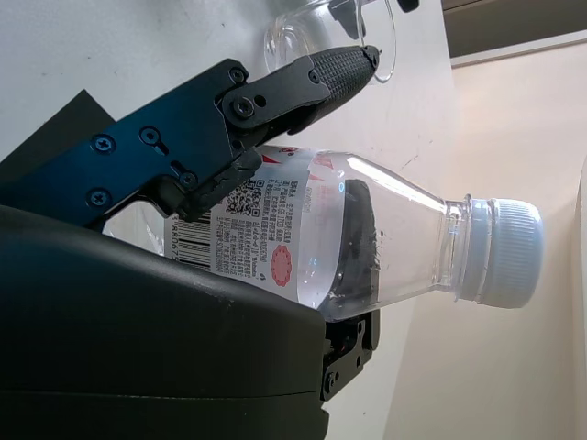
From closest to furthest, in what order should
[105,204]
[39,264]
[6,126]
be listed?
1. [39,264]
2. [105,204]
3. [6,126]

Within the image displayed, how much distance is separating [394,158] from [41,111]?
0.454 metres

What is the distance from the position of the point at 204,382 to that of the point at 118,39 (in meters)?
0.201

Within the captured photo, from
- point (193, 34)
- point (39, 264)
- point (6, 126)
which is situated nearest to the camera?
point (39, 264)

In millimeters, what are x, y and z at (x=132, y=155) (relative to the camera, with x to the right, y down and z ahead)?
(-34, -13, 71)

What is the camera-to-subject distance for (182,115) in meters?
0.077

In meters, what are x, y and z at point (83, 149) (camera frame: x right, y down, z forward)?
(-0.041, -0.013, 0.067)

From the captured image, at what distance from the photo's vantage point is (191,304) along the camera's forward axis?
0.200 ft

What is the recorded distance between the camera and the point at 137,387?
0.055 meters

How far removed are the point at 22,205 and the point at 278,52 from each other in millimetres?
267

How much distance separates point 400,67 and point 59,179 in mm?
554

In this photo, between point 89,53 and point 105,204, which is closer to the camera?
point 105,204

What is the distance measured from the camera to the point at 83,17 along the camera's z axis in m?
0.179

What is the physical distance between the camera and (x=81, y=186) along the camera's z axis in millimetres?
66

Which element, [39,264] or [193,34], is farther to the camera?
[193,34]

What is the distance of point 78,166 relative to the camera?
2.61 inches

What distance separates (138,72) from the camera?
0.205 m

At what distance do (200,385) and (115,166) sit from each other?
44 millimetres

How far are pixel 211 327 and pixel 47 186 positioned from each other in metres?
0.039

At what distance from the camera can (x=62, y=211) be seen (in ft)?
0.212

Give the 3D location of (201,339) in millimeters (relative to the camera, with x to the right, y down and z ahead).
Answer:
(-17, 21, 62)

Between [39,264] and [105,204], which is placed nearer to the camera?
[39,264]

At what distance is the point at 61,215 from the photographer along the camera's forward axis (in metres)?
0.064
